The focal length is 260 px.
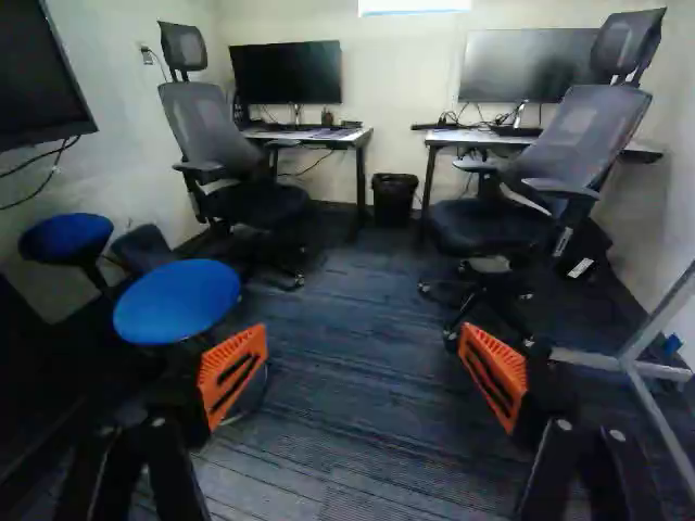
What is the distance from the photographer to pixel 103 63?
1.250 meters

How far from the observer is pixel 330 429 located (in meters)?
0.944

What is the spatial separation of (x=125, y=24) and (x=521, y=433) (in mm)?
2239

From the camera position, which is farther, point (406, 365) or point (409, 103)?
point (409, 103)

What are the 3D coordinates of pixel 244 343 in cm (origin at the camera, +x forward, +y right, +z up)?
(15.9, -6.9, -4.4)

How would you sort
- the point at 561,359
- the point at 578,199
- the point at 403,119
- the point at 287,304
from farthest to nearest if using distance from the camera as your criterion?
the point at 403,119 > the point at 287,304 > the point at 561,359 > the point at 578,199

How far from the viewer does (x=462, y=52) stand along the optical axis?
1.622 m

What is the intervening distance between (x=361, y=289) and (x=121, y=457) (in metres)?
1.484

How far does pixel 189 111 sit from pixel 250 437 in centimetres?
146.0

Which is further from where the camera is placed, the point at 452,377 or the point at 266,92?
the point at 266,92

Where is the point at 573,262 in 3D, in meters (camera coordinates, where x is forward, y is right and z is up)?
(1.613, 1.370, 0.062)

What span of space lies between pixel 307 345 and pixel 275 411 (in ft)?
1.044

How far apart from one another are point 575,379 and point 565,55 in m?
1.725

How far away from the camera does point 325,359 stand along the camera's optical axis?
3.873 feet

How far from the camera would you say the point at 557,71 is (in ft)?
4.766

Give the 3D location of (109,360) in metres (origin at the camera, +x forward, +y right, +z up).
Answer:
(1.162, -1.131, -0.407)

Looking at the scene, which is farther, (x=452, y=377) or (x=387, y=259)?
(x=387, y=259)

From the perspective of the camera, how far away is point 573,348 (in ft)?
3.969

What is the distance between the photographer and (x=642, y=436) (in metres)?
0.893

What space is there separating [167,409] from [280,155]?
8.549 feet

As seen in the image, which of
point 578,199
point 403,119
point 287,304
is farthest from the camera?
point 403,119

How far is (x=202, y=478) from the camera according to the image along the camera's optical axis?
820 mm

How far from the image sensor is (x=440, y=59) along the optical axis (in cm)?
167.2
